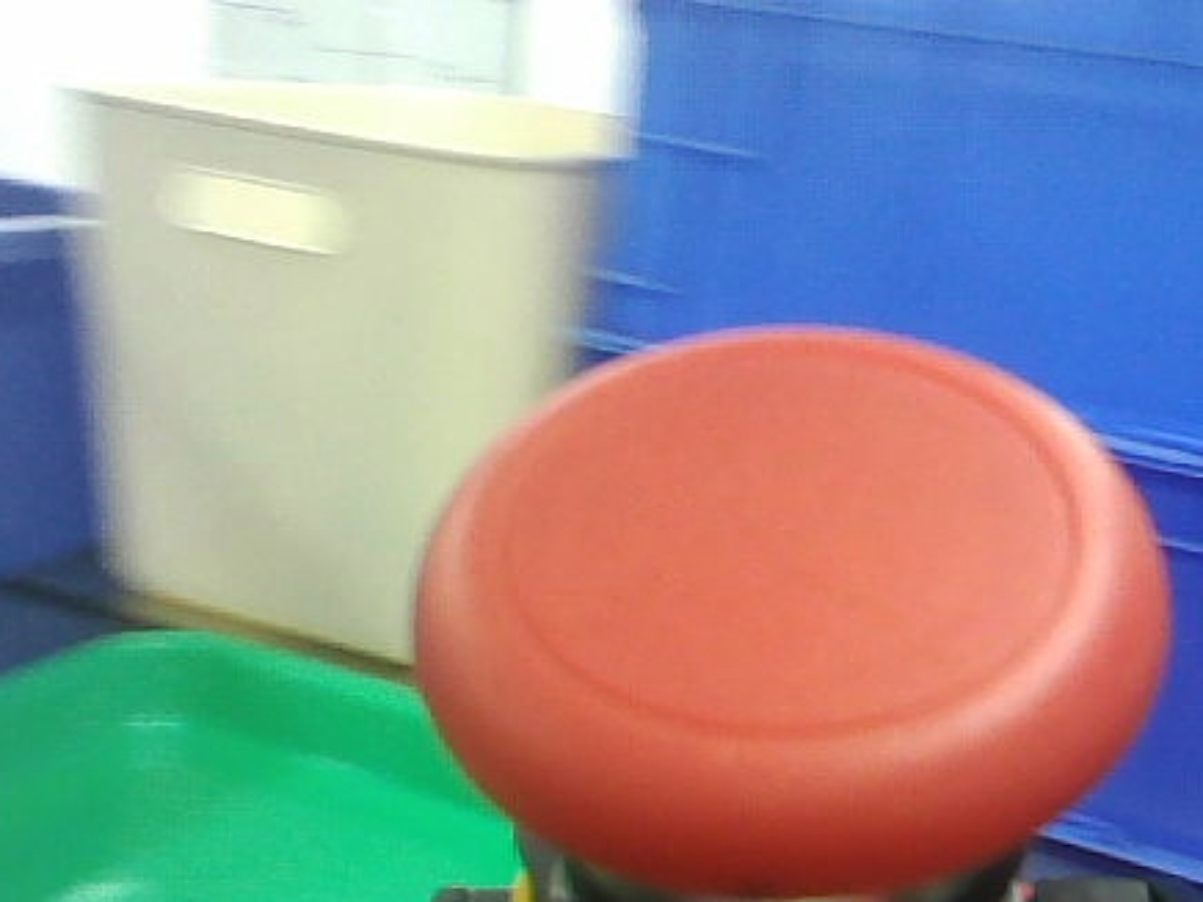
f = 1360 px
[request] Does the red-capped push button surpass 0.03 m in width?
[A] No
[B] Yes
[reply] [B]
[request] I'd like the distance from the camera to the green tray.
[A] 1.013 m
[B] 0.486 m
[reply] [B]
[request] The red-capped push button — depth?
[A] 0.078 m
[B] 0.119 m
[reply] [A]
